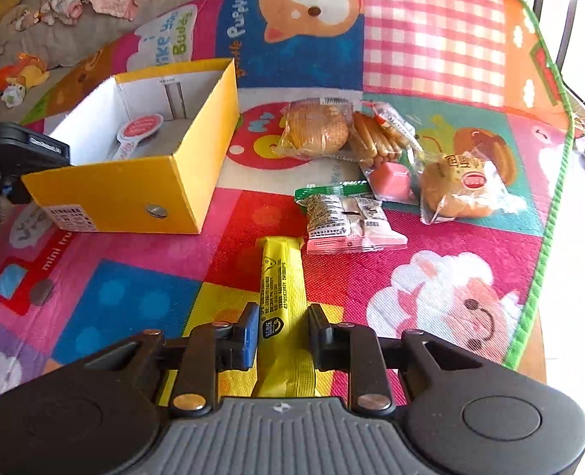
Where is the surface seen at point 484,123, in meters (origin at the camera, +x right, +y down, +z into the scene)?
(0.240, -0.141, 0.320)

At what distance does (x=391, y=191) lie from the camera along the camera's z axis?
250mm

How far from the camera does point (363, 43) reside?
1.093 ft

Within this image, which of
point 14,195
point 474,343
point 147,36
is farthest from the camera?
point 147,36

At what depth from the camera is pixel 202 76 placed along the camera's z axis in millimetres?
303

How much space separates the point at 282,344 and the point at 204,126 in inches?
7.21

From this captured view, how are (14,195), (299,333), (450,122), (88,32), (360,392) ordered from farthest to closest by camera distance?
(88,32), (450,122), (14,195), (299,333), (360,392)

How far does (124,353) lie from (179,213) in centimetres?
15.8

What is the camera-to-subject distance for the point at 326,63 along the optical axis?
356 millimetres

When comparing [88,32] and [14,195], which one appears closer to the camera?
[14,195]

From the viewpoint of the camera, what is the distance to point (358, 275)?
21.5cm

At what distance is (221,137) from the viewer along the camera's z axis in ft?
0.916

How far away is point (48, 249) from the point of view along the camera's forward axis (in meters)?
0.233

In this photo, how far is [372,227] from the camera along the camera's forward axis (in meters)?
0.216

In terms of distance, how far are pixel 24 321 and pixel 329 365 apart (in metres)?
0.251

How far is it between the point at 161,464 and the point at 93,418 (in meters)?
0.018

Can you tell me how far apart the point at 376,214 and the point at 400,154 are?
83mm

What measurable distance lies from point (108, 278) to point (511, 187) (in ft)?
1.269

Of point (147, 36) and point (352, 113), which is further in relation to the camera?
point (147, 36)

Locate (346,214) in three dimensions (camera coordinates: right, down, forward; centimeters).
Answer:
(3.9, -1.7, 22.6)

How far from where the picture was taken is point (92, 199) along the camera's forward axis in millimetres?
207

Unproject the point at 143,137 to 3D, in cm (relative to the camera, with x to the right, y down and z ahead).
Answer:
(-16.4, -11.2, 30.9)

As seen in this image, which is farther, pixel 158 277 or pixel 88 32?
pixel 88 32
